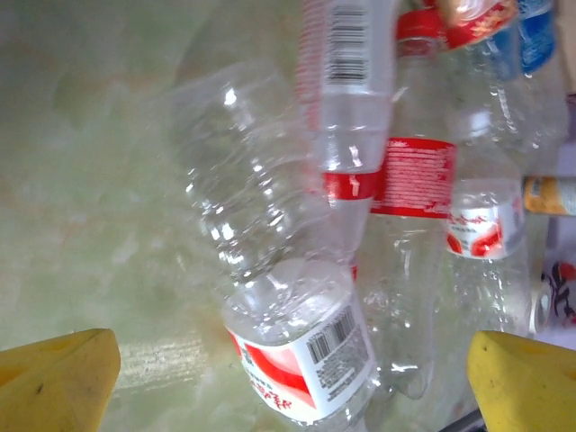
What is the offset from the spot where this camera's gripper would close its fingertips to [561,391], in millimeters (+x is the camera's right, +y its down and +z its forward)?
(48, 2, -32)

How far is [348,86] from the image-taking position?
0.549 feet

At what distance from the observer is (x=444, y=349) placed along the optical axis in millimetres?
365

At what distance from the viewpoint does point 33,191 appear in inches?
5.27

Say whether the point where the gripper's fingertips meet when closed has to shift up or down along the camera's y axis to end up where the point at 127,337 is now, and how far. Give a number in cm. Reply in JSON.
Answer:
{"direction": "down", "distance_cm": 2.6}

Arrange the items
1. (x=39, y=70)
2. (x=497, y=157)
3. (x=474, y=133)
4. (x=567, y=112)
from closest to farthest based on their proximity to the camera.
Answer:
(x=39, y=70)
(x=474, y=133)
(x=497, y=157)
(x=567, y=112)

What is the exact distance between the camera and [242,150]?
0.622 ft

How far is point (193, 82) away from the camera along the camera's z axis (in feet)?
0.557

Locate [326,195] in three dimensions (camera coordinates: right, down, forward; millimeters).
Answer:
(20, -10, 184)

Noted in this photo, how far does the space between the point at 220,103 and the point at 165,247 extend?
77 mm

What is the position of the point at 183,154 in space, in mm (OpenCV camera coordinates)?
(-50, -30, 170)

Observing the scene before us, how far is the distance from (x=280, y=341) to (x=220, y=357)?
6.3 centimetres

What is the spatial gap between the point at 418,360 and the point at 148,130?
0.680ft

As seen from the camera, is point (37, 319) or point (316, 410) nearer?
point (37, 319)

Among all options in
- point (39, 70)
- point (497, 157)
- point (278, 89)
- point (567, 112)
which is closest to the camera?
point (39, 70)

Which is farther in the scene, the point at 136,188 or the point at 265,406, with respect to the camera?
the point at 265,406

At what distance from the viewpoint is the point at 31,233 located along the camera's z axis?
13.5 cm

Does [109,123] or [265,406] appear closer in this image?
[109,123]

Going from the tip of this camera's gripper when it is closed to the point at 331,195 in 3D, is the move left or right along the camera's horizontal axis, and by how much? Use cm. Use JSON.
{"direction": "right", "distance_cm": 2.2}

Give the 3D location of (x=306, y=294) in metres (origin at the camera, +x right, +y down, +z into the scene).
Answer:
(0.008, 0.033, 0.148)

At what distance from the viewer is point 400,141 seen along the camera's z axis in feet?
0.666

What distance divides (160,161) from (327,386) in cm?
12.8

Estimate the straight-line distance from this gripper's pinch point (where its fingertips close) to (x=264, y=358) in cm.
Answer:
6.8

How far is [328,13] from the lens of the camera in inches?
6.41

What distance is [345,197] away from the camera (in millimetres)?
188

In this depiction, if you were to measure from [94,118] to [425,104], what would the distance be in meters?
0.182

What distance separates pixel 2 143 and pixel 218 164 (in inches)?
3.43
